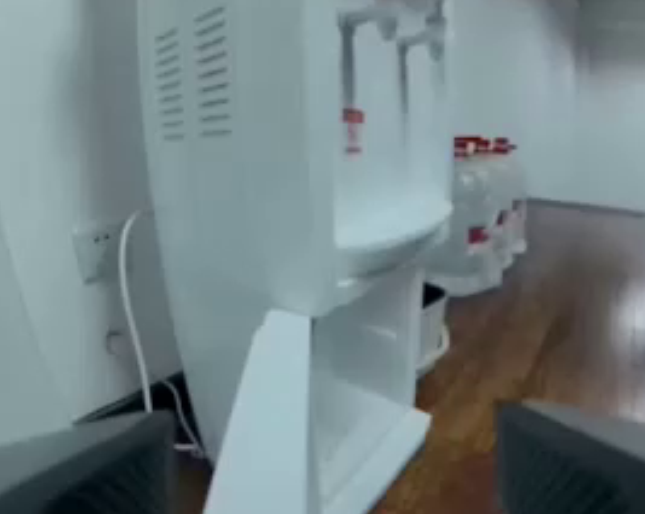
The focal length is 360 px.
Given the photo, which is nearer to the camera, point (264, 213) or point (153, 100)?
point (264, 213)

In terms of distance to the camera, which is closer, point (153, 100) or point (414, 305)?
point (153, 100)

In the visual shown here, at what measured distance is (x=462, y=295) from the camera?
112.2 cm

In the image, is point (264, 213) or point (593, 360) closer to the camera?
point (264, 213)

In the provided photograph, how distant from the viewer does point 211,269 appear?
0.363 metres

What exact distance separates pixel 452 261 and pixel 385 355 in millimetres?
616

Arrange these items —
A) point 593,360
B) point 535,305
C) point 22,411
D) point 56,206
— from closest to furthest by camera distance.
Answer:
point 22,411 → point 56,206 → point 593,360 → point 535,305

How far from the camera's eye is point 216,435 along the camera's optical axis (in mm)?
496

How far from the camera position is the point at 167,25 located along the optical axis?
0.307m

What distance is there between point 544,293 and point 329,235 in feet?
3.593

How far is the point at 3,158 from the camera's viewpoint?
0.390 m

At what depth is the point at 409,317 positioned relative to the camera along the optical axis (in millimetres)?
535

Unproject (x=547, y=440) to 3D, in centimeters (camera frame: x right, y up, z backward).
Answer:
(4.6, -3.9, -6.5)

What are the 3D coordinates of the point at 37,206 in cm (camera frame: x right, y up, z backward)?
(-41.1, 6.8, -43.9)

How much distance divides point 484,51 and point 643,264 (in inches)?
47.18

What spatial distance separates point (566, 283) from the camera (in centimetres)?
113.6

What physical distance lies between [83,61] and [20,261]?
31.1 cm

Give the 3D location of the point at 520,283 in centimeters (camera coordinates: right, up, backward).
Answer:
(68.7, -9.8, -117.4)

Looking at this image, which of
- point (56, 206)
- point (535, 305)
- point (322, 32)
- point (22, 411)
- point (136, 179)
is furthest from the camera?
point (535, 305)

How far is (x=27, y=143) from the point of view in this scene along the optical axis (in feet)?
1.343

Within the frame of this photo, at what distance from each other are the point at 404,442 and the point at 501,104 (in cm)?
185.2

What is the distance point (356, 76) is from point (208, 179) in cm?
17.0

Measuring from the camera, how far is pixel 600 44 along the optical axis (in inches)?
141.13
